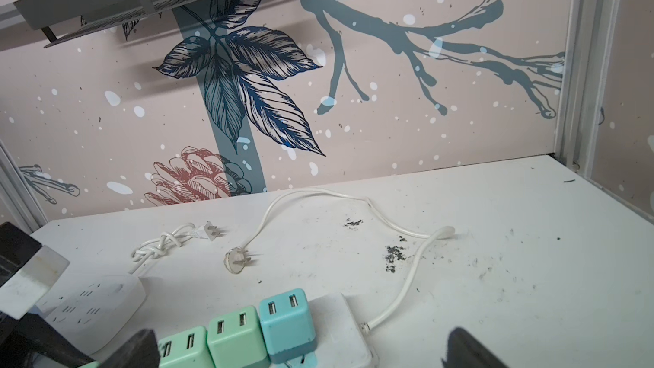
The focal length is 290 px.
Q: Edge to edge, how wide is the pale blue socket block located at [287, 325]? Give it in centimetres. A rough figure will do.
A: My estimate is 4cm.
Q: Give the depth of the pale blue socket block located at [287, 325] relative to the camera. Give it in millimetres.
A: Looks like 232mm.
